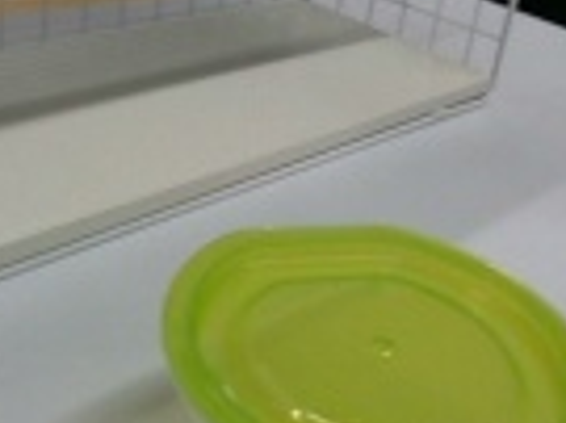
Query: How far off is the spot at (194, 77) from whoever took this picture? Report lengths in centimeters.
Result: 46.6 centimeters
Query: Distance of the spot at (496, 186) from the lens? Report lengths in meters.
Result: 0.443 meters
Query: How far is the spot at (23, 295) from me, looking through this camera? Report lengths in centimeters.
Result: 31.1 centimeters
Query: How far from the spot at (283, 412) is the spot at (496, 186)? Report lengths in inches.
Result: 11.1 inches
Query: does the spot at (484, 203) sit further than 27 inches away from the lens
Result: no
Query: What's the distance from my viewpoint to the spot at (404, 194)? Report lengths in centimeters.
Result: 41.8 centimeters
